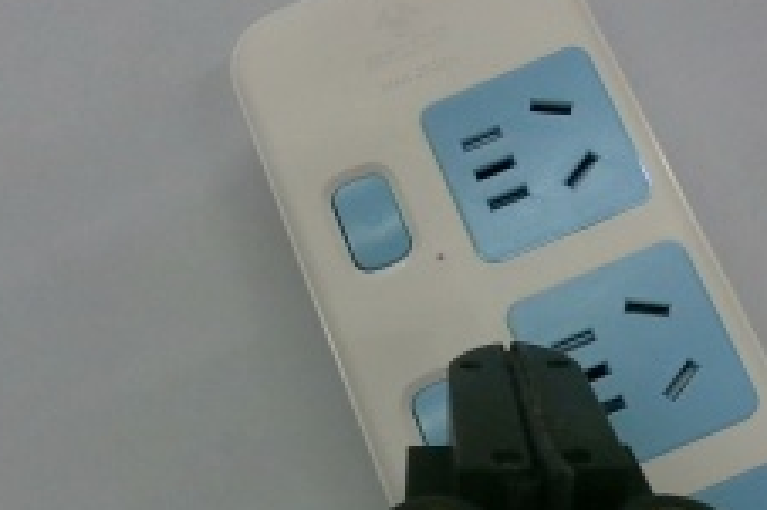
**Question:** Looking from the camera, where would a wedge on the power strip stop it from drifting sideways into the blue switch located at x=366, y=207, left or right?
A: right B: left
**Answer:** B

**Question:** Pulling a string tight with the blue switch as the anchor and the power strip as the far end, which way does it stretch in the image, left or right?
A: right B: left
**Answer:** A

